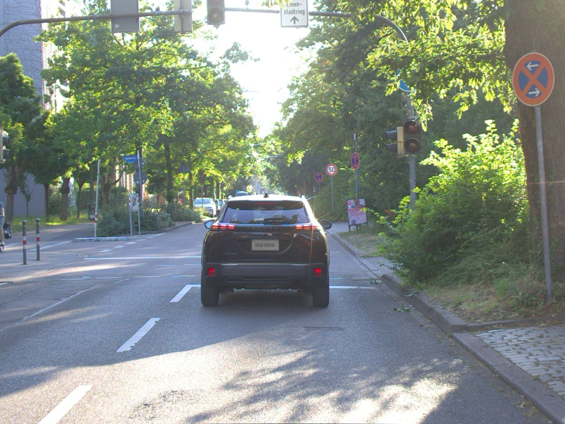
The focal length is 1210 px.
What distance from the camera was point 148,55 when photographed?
183 feet

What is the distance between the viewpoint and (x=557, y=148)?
1396 cm

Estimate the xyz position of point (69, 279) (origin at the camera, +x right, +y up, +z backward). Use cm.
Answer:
(-424, -133, -2411)

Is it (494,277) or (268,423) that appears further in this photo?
(494,277)

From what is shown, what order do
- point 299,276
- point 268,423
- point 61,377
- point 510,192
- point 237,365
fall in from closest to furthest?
point 268,423
point 61,377
point 237,365
point 299,276
point 510,192

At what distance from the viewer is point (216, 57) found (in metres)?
54.4

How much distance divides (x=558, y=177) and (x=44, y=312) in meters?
7.27

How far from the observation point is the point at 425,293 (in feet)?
58.5

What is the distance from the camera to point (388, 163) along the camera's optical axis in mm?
37054

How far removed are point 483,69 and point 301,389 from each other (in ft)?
18.9

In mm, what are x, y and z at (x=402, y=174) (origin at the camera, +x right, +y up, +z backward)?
(3678, 1148, -37054)

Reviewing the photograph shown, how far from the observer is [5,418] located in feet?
27.7

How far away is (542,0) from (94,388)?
269 inches

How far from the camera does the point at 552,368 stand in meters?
10.7

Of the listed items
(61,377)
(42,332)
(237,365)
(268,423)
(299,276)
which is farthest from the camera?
(299,276)

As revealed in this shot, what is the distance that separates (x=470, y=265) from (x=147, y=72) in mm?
36305

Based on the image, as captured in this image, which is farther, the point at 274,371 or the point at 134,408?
the point at 274,371

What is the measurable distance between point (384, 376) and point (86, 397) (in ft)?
8.96

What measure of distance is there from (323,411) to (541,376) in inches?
95.5

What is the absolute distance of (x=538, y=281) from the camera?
1460cm

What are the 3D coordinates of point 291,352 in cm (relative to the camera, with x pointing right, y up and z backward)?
(9, -141, -1224)

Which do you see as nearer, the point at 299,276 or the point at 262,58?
the point at 299,276

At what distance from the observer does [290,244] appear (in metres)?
15.7
